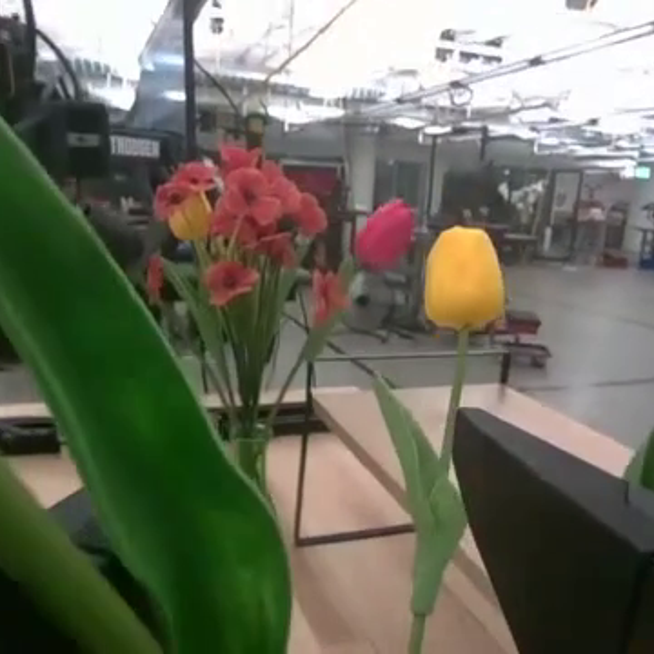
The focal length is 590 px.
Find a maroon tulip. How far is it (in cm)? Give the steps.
Position in the image: (386, 233)
Edges: (360, 262), (412, 210)
Span in the image = sqrt((412 - 360)**2 + (262 - 210)**2) = 74 px
True span ~ 4.8 cm
Distance from the camera = focal length * true span / span in the image = 590 * 4.8 / 74 = 38.3 cm
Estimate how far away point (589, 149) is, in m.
4.849
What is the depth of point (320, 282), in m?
0.398
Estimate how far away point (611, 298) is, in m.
4.996
